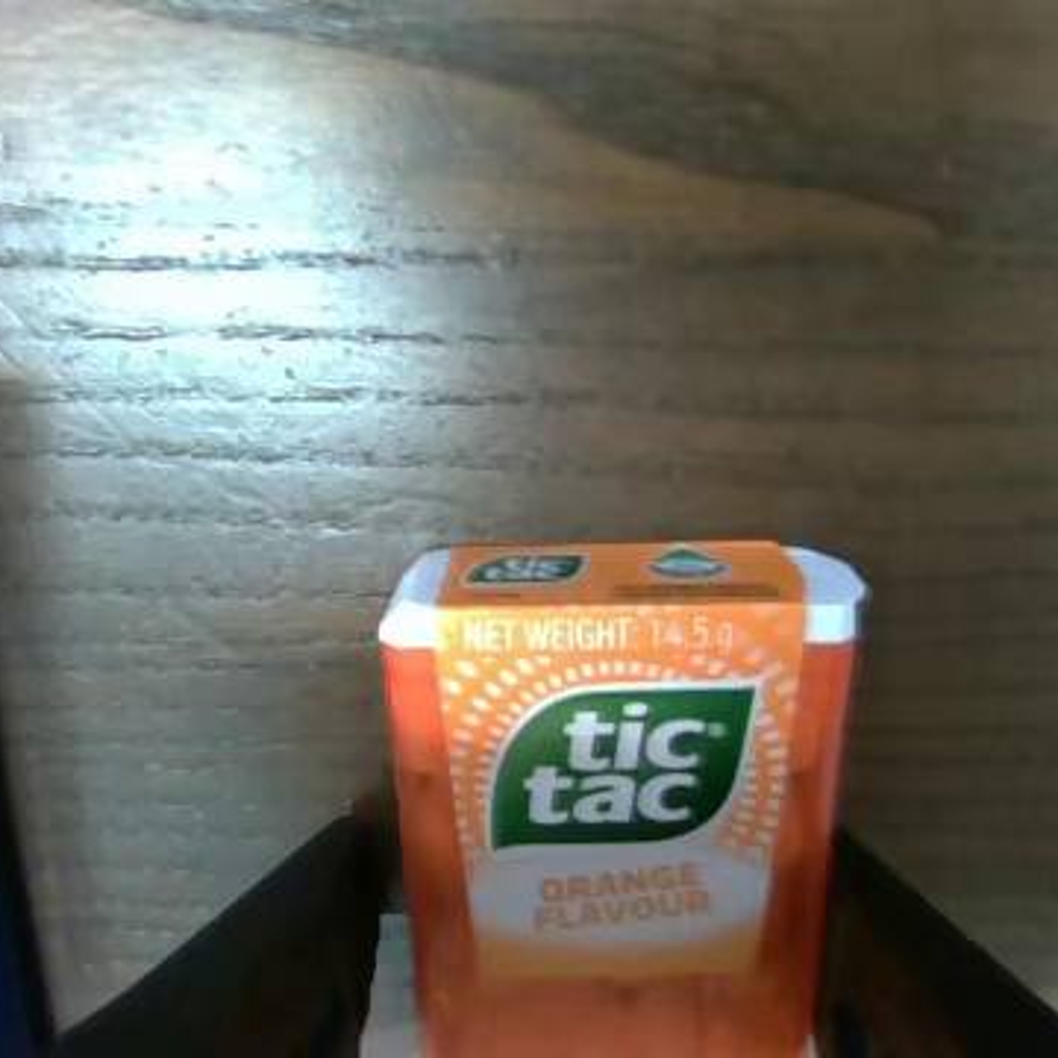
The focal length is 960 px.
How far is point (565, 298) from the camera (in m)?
0.081
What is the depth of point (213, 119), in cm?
7.6
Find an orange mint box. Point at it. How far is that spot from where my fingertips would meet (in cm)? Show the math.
Where the fingertips would meet: pixel (572, 884), depth ≈ 9.6 cm
Orange mint box: pixel (621, 674), depth ≈ 7.4 cm
Ahead = object depth − fingertip depth = 7.4 − 9.6 = -2.2 cm
Right of the fingertips ≈ 0.4 cm
Down from the fingertips ≈ -2.5 cm
Total distance = √(ahead² + right² + down²) = √((-2.2)² + 0.4² + (-2.5)²) = 3.4 cm
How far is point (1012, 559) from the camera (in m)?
0.090
